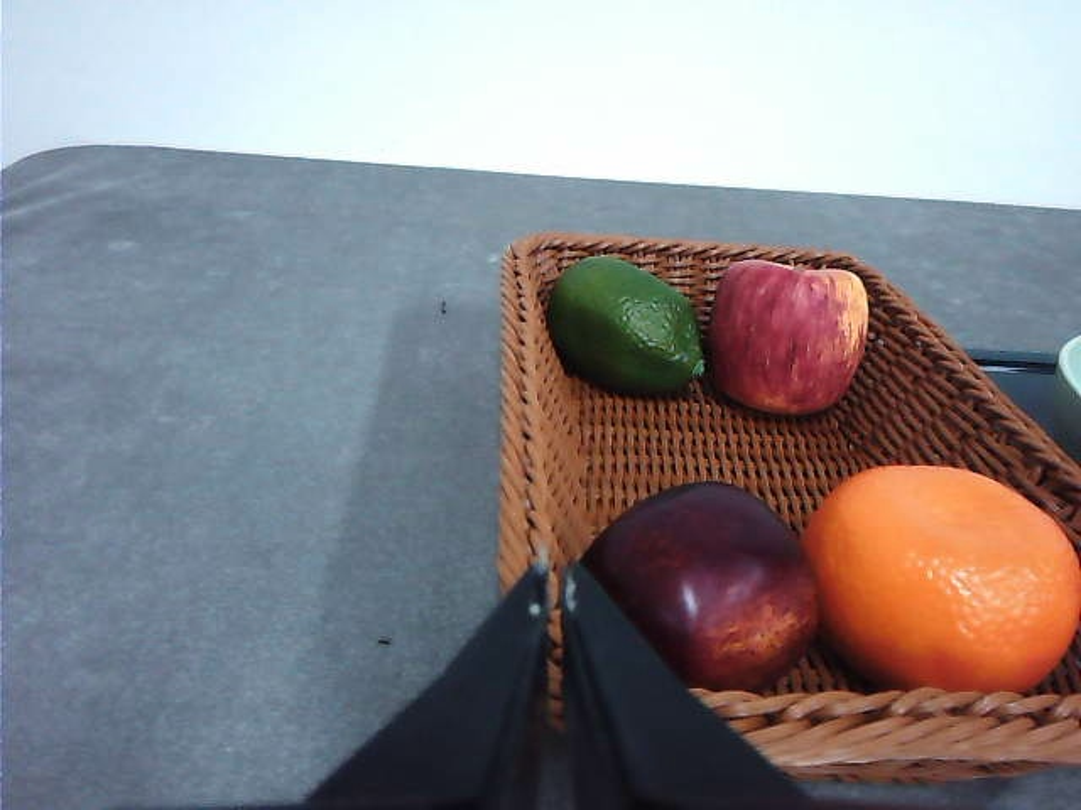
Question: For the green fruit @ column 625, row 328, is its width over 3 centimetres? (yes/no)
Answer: Yes.

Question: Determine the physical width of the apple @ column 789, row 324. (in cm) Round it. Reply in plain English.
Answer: A gripper closing on the apple @ column 789, row 324 needs an opening of about 7 centimetres.

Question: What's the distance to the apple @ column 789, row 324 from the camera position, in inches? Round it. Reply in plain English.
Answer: From where the picture was taken, the apple @ column 789, row 324 is about 13 inches away.

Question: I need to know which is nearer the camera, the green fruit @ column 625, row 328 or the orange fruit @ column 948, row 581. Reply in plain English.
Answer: Between the orange fruit @ column 948, row 581 and the green fruit @ column 625, row 328, the nearer to the camera turns out to be the orange fruit.

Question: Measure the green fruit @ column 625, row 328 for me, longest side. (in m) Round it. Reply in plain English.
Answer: The physical length of the green fruit @ column 625, row 328 comes to roughly 0.08 metres.

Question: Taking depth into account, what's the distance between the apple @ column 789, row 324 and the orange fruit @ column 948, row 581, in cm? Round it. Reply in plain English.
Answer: The distance of the apple @ column 789, row 324 from the orange fruit @ column 948, row 581 is about 15 centimetres.

